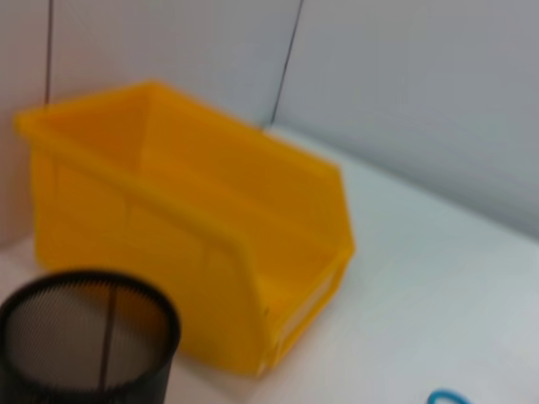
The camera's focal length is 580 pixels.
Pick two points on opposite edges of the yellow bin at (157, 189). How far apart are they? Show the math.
Physical size ≈ 23.2 cm
Edge pixels: (32, 153), (332, 293)
Apparent size = √((332 − 32)² + (293 − 153)²) = 331 px
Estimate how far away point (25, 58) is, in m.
0.391
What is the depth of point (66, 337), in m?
0.284
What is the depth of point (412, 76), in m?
0.718
